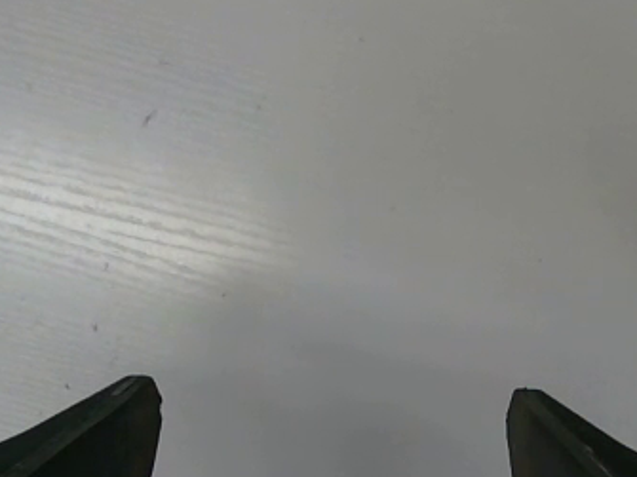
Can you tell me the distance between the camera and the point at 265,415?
34.7 centimetres

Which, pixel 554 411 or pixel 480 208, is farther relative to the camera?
pixel 480 208

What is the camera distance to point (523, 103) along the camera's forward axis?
37.2 cm

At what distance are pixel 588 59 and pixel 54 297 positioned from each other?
282 millimetres

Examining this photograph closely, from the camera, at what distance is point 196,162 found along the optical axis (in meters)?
0.352

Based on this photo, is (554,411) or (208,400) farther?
(208,400)

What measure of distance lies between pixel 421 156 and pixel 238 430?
15.7 centimetres

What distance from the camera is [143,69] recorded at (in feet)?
1.154

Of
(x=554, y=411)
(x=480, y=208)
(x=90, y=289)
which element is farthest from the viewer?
(x=480, y=208)

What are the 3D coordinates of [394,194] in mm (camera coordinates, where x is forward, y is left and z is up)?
(361, -37, 20)

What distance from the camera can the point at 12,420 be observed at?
33.4 cm

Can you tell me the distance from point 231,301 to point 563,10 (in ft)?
0.717

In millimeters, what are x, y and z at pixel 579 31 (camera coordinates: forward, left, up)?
(378, -131, 103)

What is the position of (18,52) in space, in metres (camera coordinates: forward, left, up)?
(0.346, 0.132, 0.081)

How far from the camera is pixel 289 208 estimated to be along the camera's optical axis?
1.165ft

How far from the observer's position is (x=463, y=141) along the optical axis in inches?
14.46

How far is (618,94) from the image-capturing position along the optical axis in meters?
0.379

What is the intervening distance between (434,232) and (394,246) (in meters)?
0.021

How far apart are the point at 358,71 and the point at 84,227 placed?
14.6cm

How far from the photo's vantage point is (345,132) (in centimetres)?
36.1

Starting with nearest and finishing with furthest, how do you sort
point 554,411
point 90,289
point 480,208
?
point 554,411 → point 90,289 → point 480,208

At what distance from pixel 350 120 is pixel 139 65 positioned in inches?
3.90

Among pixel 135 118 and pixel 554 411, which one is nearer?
pixel 554 411
